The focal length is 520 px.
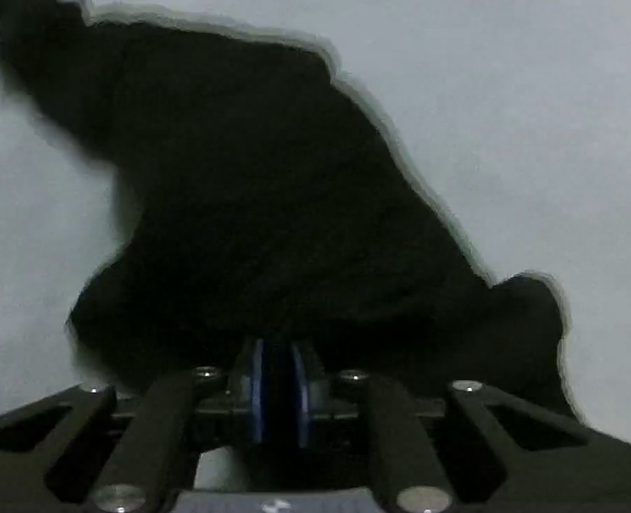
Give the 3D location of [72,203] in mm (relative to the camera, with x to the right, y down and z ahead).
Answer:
(-122, -26, 240)

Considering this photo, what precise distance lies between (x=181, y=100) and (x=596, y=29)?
537mm

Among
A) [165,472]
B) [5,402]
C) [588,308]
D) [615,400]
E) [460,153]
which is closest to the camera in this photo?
[165,472]

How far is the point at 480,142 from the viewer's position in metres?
0.325

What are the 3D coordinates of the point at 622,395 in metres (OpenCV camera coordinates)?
(0.157, 0.072, 0.223)

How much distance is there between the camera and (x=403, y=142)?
31.0cm

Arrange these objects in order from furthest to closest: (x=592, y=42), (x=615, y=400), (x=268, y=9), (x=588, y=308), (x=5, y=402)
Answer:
(x=592, y=42)
(x=268, y=9)
(x=588, y=308)
(x=615, y=400)
(x=5, y=402)

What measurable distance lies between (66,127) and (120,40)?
0.058 metres

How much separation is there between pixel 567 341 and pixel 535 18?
0.406 meters

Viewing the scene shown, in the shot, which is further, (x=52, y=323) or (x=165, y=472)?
(x=52, y=323)

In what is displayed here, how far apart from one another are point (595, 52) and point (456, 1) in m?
0.164

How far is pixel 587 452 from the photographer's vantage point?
0.068 meters

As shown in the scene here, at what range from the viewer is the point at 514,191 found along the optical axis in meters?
0.300

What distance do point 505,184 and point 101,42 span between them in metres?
0.255

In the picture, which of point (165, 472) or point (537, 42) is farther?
point (537, 42)

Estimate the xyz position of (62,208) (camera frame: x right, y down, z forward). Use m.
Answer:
(-0.127, -0.023, 0.237)

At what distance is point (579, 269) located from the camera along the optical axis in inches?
10.64

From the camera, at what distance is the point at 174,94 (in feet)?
0.761

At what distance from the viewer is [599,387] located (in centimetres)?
22.4

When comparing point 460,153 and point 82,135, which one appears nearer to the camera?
point 82,135

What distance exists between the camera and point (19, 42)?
0.272 metres

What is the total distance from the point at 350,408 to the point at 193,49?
0.707ft

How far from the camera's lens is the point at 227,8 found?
1.259ft
